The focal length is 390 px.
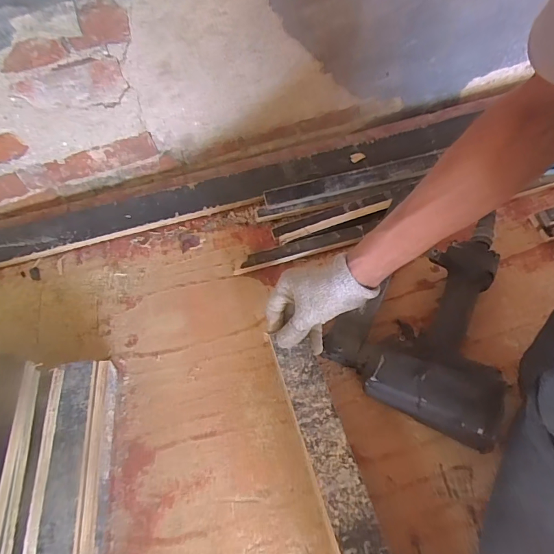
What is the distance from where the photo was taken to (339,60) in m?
0.663

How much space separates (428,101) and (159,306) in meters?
0.672

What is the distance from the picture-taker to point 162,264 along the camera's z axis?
25.02 inches

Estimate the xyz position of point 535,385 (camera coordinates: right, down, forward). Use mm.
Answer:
(275, 116, 415)

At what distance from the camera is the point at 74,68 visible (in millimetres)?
547

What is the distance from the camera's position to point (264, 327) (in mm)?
567

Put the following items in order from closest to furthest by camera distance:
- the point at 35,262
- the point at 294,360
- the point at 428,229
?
the point at 428,229
the point at 294,360
the point at 35,262

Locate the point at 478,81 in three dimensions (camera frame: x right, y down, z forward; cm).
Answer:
(41.4, -40.3, 80.2)

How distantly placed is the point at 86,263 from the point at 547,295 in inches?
28.08

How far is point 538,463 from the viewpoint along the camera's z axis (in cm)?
38.1

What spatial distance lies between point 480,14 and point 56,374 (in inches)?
34.52

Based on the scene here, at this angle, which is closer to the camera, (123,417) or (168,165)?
(123,417)

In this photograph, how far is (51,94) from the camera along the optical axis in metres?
0.565

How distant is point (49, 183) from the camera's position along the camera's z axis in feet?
2.259

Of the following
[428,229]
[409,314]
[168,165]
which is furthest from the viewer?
[168,165]

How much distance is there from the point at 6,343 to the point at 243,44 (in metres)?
0.562

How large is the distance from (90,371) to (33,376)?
0.201 feet

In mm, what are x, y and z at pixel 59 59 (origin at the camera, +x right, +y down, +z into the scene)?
(-299, -299, 535)

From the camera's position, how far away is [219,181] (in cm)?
69.3

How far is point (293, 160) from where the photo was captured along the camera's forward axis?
2.344 feet

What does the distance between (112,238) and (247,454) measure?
1.337 ft

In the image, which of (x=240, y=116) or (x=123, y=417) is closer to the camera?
(x=123, y=417)

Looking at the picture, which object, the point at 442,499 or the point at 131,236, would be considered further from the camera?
the point at 131,236
